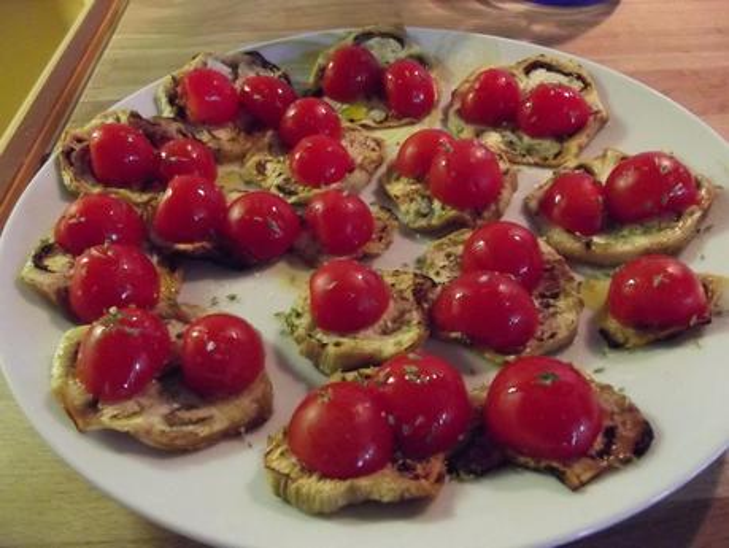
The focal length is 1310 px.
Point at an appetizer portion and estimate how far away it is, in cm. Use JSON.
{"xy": [164, 378], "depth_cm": 38.2}
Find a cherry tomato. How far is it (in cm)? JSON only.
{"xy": [542, 409], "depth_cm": 35.2}
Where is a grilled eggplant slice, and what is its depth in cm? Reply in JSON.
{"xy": [159, 405], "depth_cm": 37.3}
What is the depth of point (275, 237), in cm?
43.3
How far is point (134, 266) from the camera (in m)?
0.407
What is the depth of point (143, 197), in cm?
46.0
